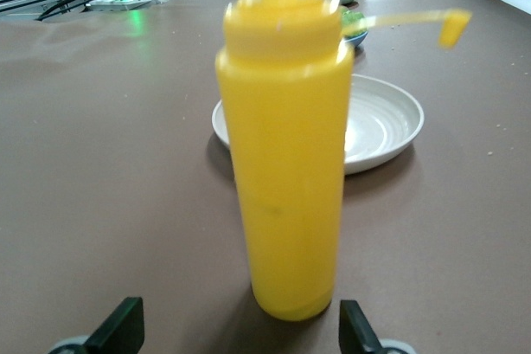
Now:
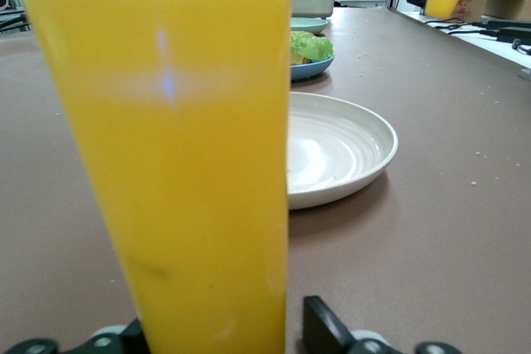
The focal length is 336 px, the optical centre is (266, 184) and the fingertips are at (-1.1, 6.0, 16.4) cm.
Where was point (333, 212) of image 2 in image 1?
[366, 178]
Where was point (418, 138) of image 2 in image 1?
[444, 112]
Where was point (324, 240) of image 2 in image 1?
[359, 200]
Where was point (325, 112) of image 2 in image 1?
[360, 90]
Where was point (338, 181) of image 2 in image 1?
[371, 153]
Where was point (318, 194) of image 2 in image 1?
[356, 164]
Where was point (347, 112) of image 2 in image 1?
[380, 90]
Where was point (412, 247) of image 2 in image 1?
[431, 205]
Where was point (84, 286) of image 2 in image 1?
[184, 231]
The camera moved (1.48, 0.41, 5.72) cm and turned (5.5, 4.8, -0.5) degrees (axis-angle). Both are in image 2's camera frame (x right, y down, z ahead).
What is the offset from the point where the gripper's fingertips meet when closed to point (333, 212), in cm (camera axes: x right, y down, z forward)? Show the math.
In image 1: (366, 178)
Lens distortion: small
Without the rotation = (366, 178) rotated by (-5.5, -4.8, 0.5) degrees = (336, 211)
Disparity in x = 336 − 333 = 3 px, too small to triangulate
Estimated depth ≈ 22.1 cm
Right of the camera = (x − centre x) × depth / focal length = (333 − 266) × 22.1 / 336 = 4.4 cm
Down from the camera = (y − centre y) × depth / focal length = (212 − 184) × 22.1 / 336 = 1.8 cm
Offset = (right, down, depth) − fingertips = (4.4, 1.8, 22.1) − (-1.1, 6.0, 16.4) = (5.5, -4.2, 5.7) cm
Would closing now pinch that exact spot? no
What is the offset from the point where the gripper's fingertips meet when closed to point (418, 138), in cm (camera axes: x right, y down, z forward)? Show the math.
In image 1: (444, 112)
Lens distortion: small, but the point shifts too little to triangulate reliably
Estimated depth ≈ 32.0 cm
Right of the camera = (x − centre x) × depth / focal length = (418 − 266) × 32.0 / 336 = 14.5 cm
Down from the camera = (y − centre y) × depth / focal length = (138 − 184) × 32.0 / 336 = -4.4 cm
Offset = (right, down, depth) − fingertips = (14.5, -4.4, 32.0) − (-1.1, 6.0, 16.4) = (15.6, -10.4, 15.6) cm
Would closing now pinch that exact spot? no
